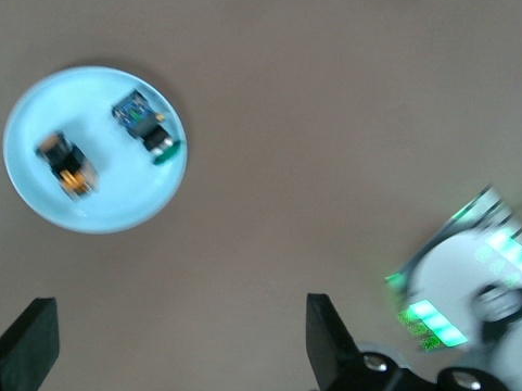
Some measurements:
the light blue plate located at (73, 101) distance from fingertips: 31.6 cm
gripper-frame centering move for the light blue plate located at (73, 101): left 13.1 cm, up 8.3 cm
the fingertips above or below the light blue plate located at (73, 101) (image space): below
